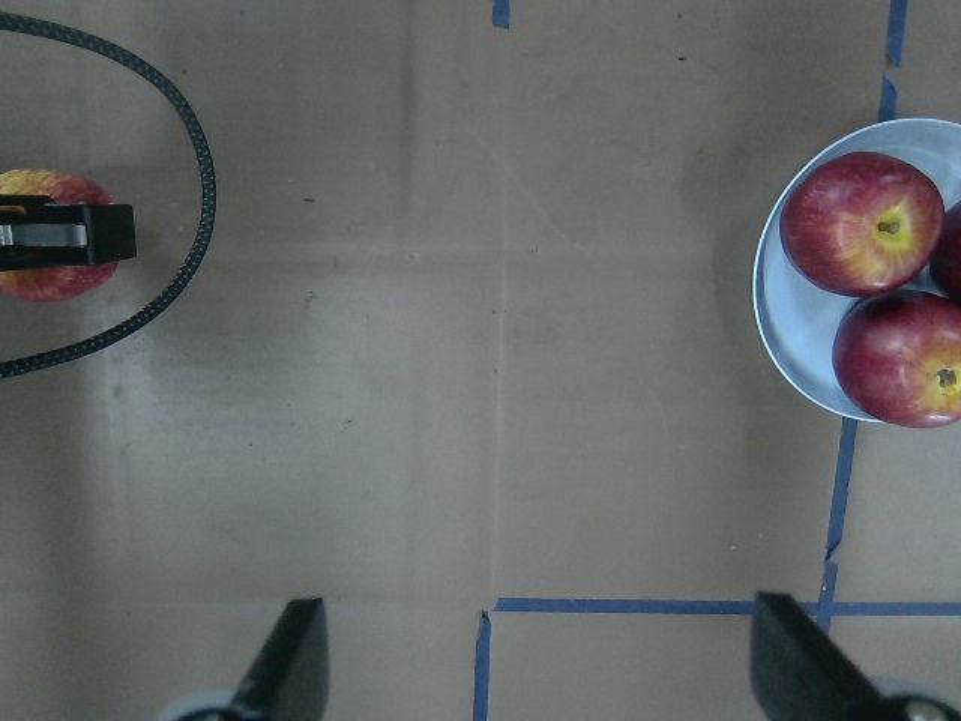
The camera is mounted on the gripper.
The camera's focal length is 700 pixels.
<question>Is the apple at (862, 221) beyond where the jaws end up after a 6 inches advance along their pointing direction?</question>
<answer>yes</answer>
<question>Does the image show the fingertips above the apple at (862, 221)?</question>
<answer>No.</answer>
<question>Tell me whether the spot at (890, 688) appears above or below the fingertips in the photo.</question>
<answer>The spot at (890, 688) appears below the fingertips in the photo.</answer>
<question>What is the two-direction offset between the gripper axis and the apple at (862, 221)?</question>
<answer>It's 7.2 inches to the right and 4.3 inches up.</answer>
